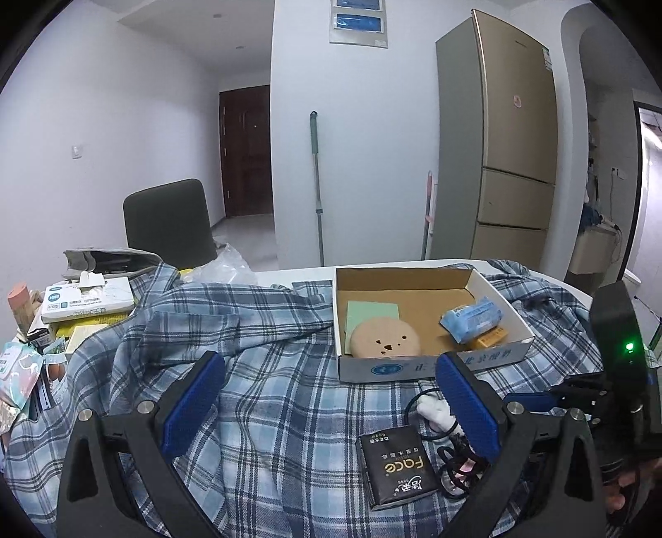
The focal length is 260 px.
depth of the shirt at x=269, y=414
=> 192 millimeters
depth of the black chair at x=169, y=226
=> 814 millimeters
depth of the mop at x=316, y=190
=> 1313 millimeters
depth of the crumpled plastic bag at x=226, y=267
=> 367 millimeters
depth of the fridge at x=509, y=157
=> 813 millimeters
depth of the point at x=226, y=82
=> 2850 millimeters
